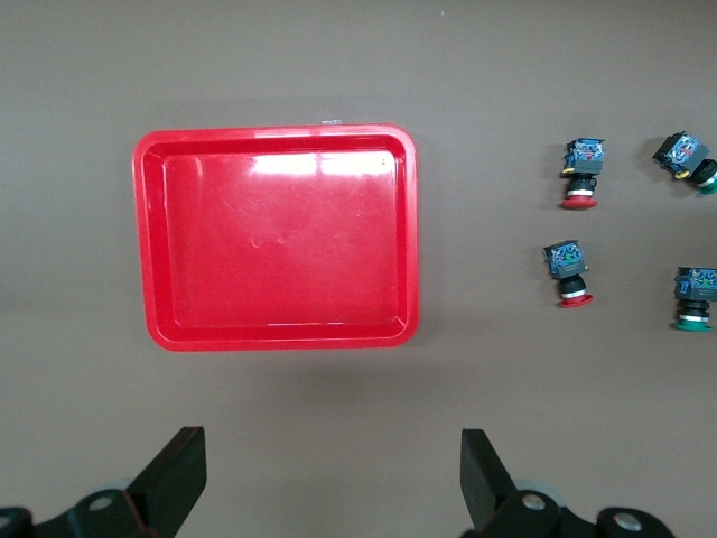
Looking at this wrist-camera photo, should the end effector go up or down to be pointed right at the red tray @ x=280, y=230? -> up
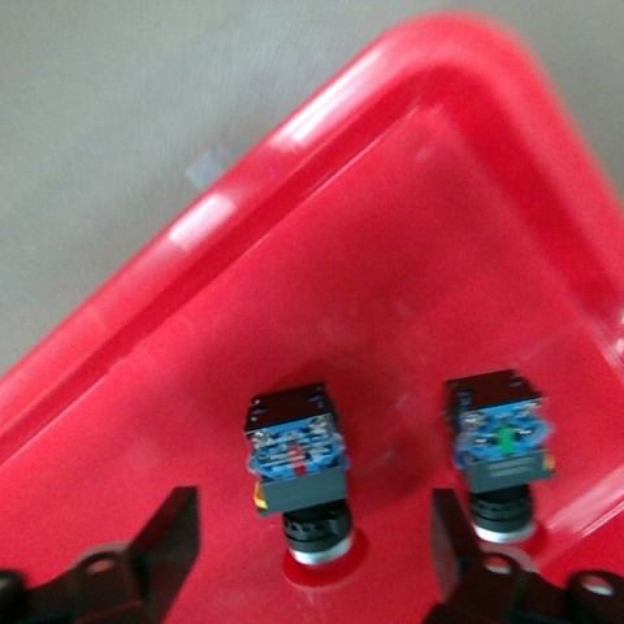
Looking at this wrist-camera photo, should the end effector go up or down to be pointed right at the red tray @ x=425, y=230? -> up
